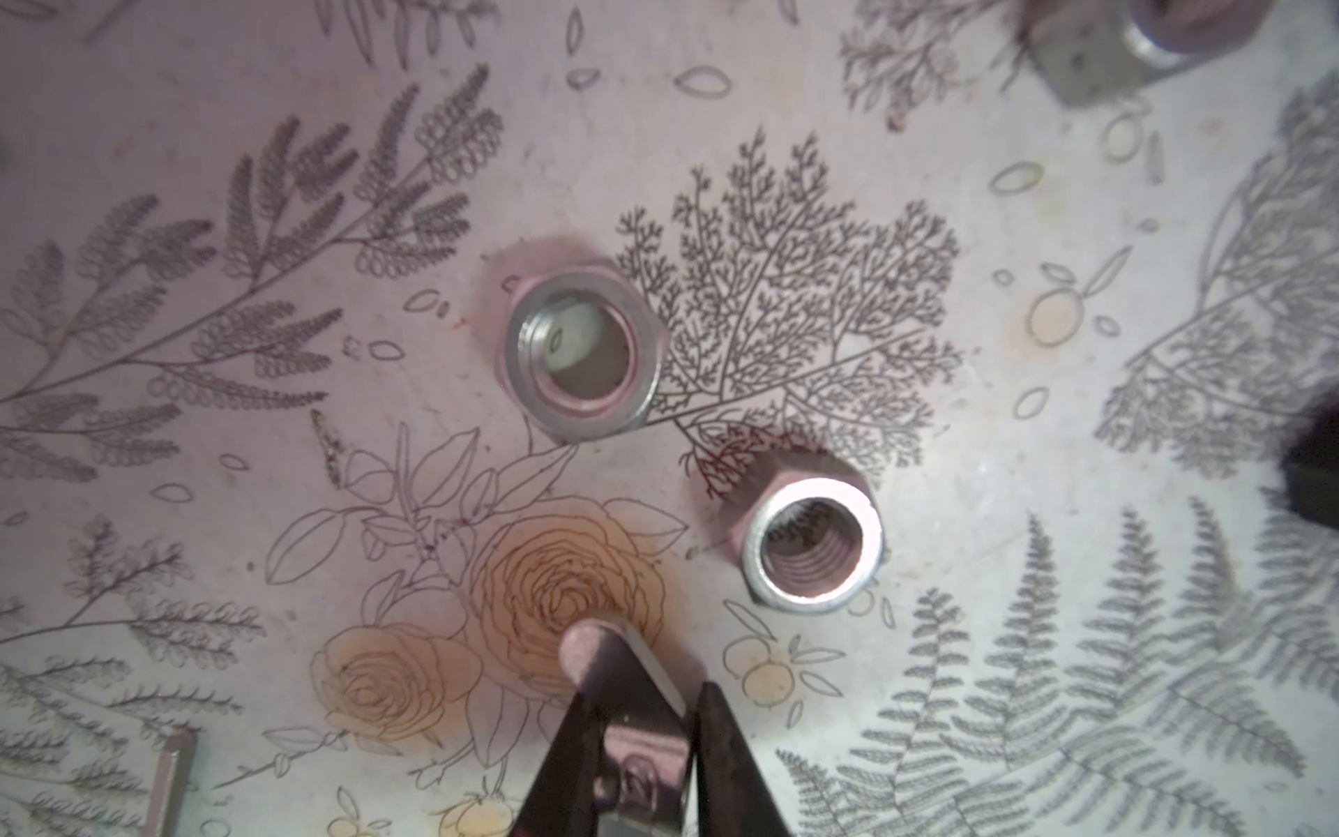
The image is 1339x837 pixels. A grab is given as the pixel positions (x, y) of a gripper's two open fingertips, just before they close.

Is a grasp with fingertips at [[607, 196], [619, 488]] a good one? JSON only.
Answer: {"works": true}

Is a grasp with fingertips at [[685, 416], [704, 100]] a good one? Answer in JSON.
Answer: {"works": false, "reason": "slips"}

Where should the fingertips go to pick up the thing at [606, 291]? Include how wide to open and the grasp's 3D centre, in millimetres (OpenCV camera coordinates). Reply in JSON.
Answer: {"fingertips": [[490, 223], [687, 456]], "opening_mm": 47, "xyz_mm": [-10, -13, 76]}

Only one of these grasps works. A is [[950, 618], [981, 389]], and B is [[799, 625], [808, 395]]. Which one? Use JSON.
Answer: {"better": "B", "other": "misses"}

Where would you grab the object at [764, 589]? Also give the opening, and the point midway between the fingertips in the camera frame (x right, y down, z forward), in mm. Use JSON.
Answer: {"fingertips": [[686, 591], [909, 437]], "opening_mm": 47, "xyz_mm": [25, 14, 84]}

